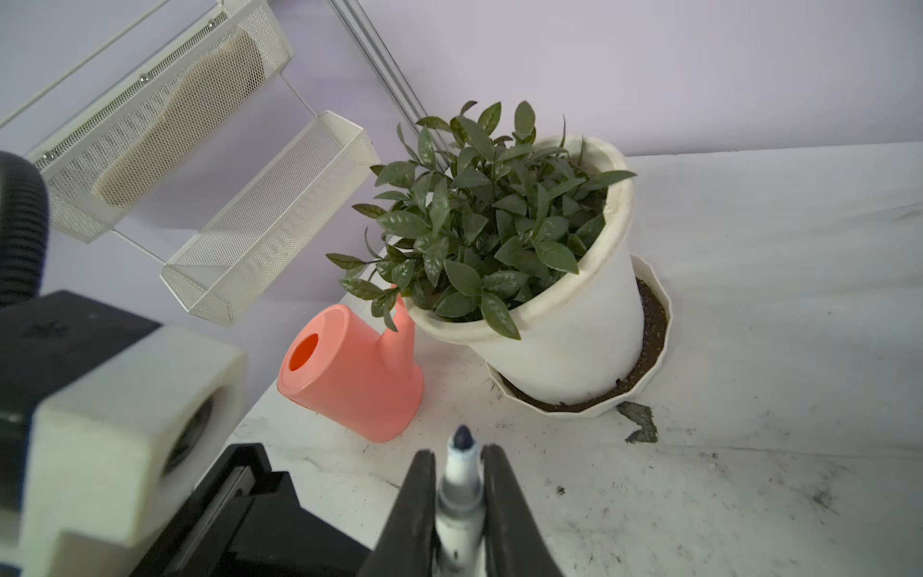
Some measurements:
(1) Which way would a fan aimed from the pink watering can at (351, 373) at the potted plant at (505, 261) push the air, right or left as seen by the camera?
Solution: right
(2) In image pixel coordinates, with x growing rightward, does the potted plant at (505, 261) have a smaller x value than the pink watering can at (351, 373)?
Solution: no
(3) In a nearest-first ordering of the potted plant at (505, 261) and the pink watering can at (351, 373) by distance from the camera, would placing the pink watering can at (351, 373) second be correct or wrong?
Solution: correct
